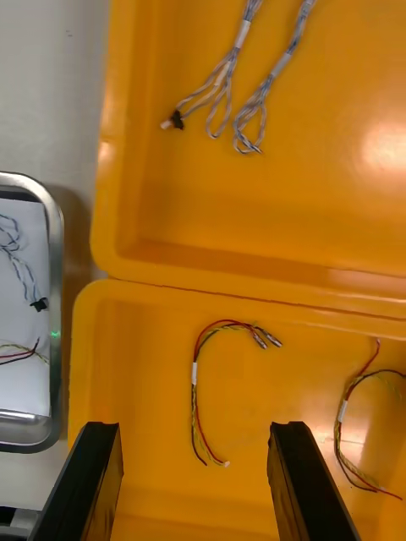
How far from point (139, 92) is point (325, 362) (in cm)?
28.5

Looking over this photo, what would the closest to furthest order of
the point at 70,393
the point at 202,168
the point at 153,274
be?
the point at 153,274
the point at 70,393
the point at 202,168

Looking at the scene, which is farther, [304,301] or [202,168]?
[202,168]

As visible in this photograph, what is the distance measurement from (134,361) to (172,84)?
9.72 inches

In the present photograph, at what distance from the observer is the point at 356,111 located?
0.267 meters

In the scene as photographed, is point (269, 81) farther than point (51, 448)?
No

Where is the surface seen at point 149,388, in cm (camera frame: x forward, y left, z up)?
(32.8, 4.6, -11.6)

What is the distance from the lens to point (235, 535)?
36.2cm

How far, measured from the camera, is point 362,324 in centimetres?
24.2

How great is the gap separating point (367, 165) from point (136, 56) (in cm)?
19.9

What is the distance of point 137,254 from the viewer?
249 millimetres

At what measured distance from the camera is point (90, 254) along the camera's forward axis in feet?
0.990

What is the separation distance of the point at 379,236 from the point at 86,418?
28.8cm

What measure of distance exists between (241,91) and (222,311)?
17.5 centimetres

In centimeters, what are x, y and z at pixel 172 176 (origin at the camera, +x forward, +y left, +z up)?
(28.2, 2.0, 7.9)

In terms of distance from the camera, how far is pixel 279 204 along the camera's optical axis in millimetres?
286

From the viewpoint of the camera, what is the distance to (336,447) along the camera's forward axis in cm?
33.7

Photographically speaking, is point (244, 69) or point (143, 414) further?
point (143, 414)

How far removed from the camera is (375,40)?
25.5 centimetres

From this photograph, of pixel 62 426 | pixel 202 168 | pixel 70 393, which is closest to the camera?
pixel 70 393

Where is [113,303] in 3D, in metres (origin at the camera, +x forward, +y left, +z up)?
(0.295, 0.072, -0.029)

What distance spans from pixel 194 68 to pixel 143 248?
0.148 metres

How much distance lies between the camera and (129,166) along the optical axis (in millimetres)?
243
